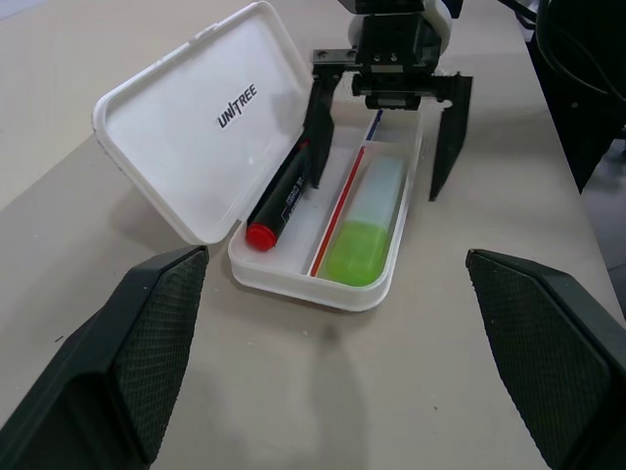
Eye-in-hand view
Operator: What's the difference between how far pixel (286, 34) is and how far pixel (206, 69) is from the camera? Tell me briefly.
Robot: That's about 5.4 cm.
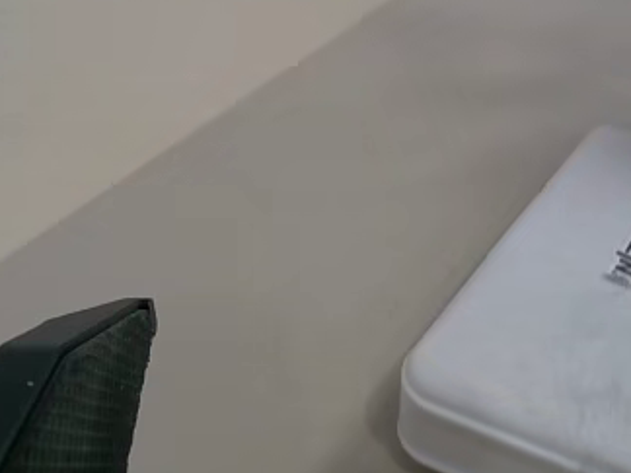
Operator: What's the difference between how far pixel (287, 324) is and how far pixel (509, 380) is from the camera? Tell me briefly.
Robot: That's about 6.3 cm.
